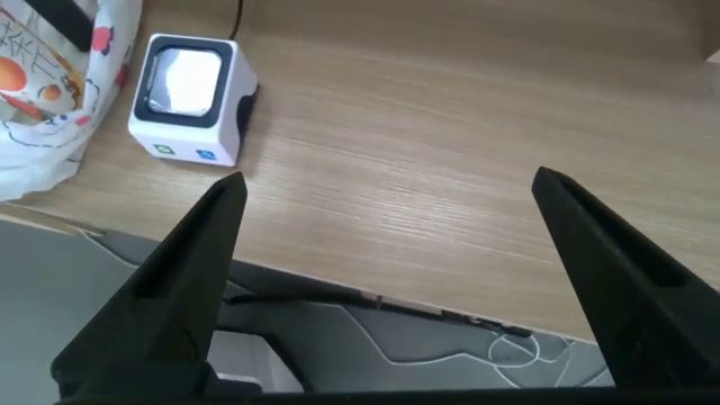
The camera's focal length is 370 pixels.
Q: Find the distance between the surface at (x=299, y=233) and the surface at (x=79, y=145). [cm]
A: 25.3 centimetres
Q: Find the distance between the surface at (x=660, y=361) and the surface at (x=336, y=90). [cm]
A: 39.4 centimetres
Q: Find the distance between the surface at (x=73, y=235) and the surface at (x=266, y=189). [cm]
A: 109.9 centimetres
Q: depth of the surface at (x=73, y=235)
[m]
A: 1.138 metres
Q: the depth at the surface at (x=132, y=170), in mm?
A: 397 millimetres
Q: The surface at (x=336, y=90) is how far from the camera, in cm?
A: 42.1 centimetres
